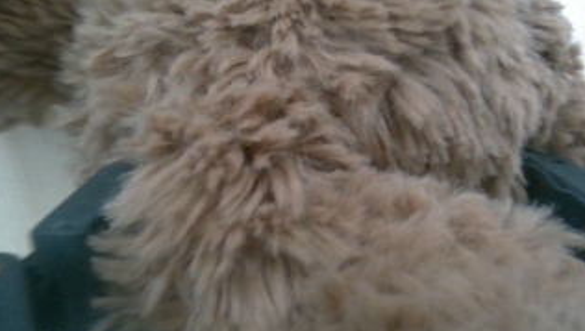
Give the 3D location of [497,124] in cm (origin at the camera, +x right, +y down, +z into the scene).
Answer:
(4.1, -0.8, 8.0)

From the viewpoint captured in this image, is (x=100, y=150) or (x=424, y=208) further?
(x=100, y=150)

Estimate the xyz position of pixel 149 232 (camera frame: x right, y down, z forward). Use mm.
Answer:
(-25, 12, 72)

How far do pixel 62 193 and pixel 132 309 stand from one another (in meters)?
0.15

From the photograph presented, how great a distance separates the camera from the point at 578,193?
8.0 centimetres

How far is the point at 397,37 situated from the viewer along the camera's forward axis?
7.8 centimetres

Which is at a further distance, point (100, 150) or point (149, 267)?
point (100, 150)

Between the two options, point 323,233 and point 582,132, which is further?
point 582,132

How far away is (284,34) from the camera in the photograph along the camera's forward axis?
0.262 feet

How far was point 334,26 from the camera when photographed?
0.08 metres

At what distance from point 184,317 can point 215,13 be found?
0.191 ft

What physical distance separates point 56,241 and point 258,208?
0.04 metres

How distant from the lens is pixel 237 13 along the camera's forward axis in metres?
0.08

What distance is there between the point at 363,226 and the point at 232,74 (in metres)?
0.04

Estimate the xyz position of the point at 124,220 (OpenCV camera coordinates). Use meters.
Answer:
(-0.030, 0.010, 0.073)

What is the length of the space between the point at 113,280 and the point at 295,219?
0.03 metres

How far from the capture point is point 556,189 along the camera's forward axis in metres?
0.08

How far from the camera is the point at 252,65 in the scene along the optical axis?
0.08 m

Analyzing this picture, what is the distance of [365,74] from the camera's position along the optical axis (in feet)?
0.26

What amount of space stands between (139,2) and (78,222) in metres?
0.05

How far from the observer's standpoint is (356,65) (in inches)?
3.06
